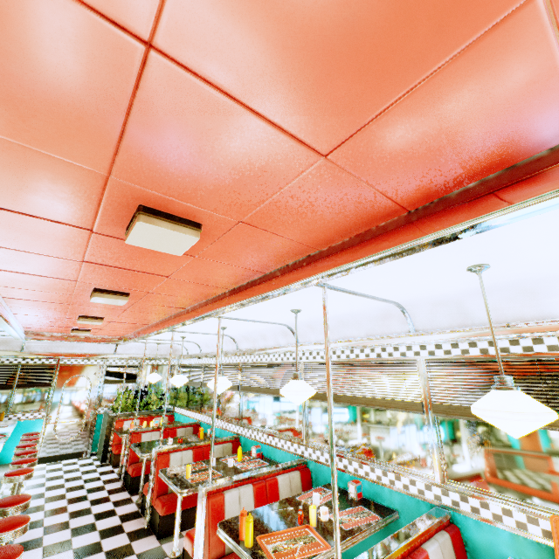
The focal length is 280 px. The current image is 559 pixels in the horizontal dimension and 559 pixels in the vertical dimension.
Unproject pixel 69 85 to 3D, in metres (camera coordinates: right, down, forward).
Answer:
(-0.63, -0.58, 0.84)

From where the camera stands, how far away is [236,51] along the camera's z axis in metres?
0.75

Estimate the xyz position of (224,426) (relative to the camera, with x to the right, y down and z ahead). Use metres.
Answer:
(-1.22, 3.28, 6.23)

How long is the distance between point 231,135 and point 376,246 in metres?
1.00

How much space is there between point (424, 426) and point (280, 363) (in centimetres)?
254

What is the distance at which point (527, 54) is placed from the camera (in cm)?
76

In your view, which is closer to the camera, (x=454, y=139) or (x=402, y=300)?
(x=454, y=139)

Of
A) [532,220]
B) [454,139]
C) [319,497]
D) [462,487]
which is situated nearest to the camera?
[454,139]

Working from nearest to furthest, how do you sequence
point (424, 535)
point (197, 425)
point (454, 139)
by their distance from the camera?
point (454, 139), point (424, 535), point (197, 425)

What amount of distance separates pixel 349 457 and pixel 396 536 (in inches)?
54.0

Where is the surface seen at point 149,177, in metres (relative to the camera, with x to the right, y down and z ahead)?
(-0.58, -0.45, 1.24)

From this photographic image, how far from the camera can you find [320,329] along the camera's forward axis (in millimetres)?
4273

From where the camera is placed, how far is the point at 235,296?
2.84 m

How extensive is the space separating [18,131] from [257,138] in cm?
85

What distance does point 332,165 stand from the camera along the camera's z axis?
118 centimetres

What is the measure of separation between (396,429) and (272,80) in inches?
145

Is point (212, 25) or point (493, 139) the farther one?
point (493, 139)

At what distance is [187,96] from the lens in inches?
34.3

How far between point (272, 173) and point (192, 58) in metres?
0.51

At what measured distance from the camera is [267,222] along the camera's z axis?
1638 millimetres

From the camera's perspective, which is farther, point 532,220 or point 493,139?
point 532,220

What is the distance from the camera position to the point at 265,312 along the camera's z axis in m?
3.67

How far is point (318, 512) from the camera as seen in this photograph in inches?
120
